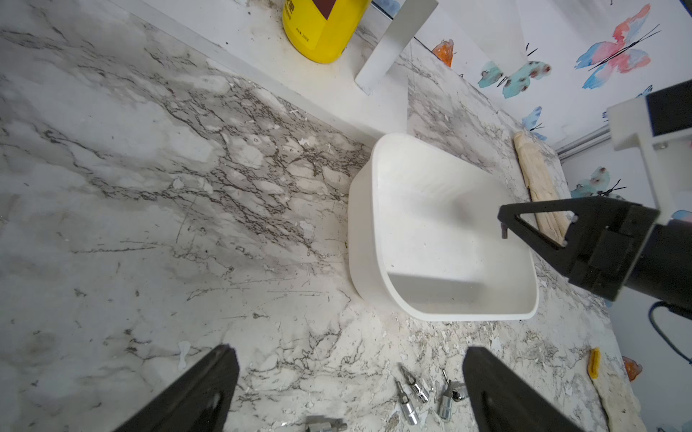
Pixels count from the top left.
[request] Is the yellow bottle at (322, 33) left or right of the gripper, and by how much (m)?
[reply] Left 0.026 m
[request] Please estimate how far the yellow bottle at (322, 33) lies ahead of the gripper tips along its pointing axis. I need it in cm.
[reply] 23.0 cm
